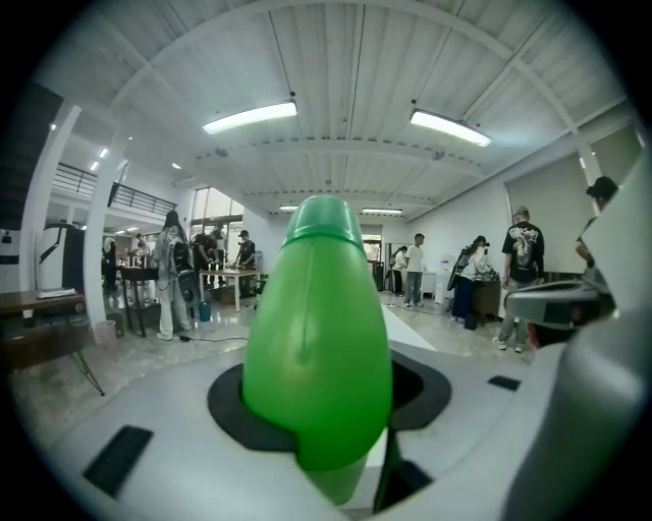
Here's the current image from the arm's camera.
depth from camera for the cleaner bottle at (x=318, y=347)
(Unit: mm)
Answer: 58 mm
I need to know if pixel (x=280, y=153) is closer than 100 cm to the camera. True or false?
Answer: false
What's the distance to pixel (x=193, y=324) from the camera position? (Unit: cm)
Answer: 184.0 cm
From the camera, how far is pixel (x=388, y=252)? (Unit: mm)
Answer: 5527 mm
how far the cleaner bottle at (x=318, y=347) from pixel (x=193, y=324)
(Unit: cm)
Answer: 291.4 cm
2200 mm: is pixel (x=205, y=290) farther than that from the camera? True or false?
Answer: true
